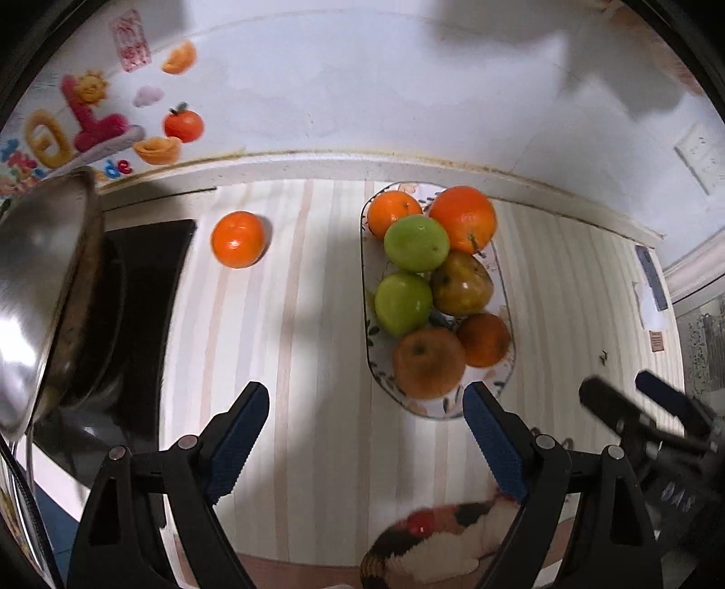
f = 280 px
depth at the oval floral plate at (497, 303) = 0.281m.
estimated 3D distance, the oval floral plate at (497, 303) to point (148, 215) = 0.497m.
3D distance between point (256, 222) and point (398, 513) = 0.336m.
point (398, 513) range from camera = 0.221m.
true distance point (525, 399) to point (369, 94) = 0.379m.
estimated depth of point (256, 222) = 0.271m.
